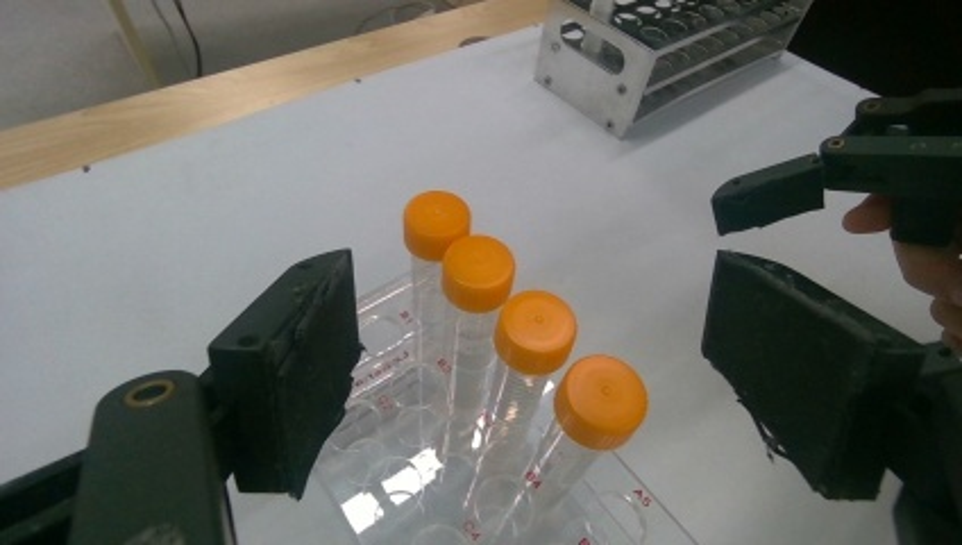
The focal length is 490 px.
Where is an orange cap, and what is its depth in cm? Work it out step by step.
Pixel: (602, 393)
Edges: (568, 434), (632, 370)
Apparent size = √((632 − 568)² + (434 − 370)²) = 91 px
Real size ≈ 2.2 cm
Distance from the camera = focal length × real size ÷ apparent size = 490 × 2.2 ÷ 91 = 11.8 cm
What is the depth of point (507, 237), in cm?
30.8
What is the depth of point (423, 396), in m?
0.167
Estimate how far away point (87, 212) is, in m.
0.293
